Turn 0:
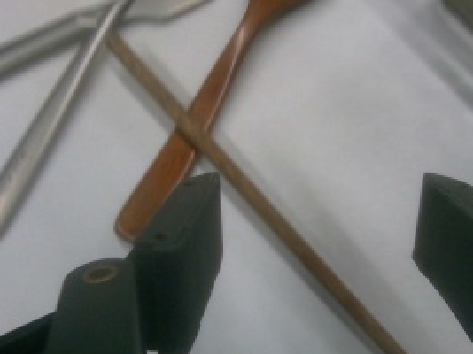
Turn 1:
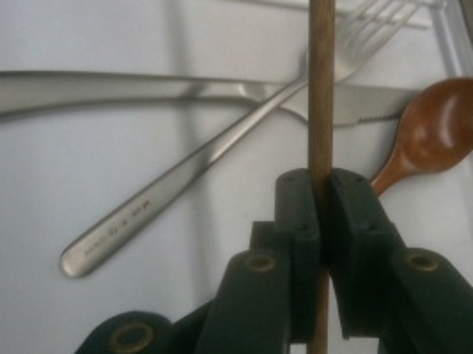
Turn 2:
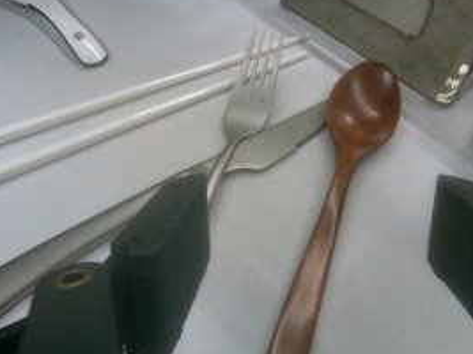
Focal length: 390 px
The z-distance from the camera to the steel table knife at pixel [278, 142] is 0.208 m.
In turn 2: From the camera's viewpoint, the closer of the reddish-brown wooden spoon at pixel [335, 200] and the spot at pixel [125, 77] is the reddish-brown wooden spoon at pixel [335, 200].
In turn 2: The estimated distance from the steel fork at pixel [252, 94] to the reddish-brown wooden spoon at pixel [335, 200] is 0.084 m.
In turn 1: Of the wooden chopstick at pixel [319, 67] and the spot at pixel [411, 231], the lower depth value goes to the wooden chopstick at pixel [319, 67].
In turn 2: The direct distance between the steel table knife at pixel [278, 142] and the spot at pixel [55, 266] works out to 0.119 m.
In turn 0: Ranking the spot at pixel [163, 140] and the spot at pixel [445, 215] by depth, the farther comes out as the spot at pixel [163, 140].
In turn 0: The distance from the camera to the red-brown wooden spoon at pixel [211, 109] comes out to 0.157 m.
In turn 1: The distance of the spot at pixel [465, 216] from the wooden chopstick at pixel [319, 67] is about 0.159 m.
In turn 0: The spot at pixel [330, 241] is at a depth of 0.144 m.
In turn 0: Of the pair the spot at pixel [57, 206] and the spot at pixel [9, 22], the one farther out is the spot at pixel [9, 22].
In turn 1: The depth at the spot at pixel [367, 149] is 0.187 m.
